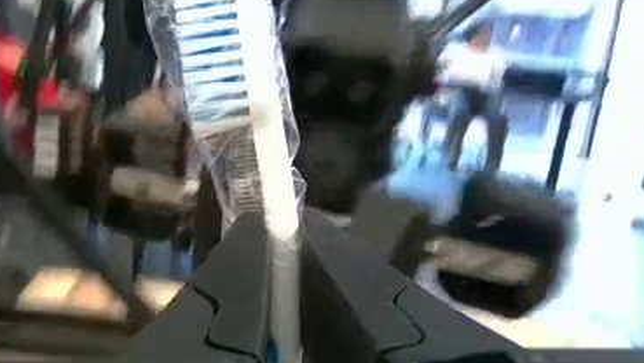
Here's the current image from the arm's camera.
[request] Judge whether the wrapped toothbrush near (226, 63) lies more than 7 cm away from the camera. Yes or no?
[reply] Yes.
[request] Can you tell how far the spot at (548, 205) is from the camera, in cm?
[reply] Around 22.0 cm.
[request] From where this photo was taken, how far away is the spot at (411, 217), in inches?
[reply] The depth is 8.2 in.
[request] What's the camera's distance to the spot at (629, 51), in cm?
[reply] The camera is 465.9 cm from the spot at (629, 51).
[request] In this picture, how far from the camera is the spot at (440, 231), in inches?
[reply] About 8.6 in.
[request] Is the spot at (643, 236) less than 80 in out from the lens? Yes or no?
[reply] No.
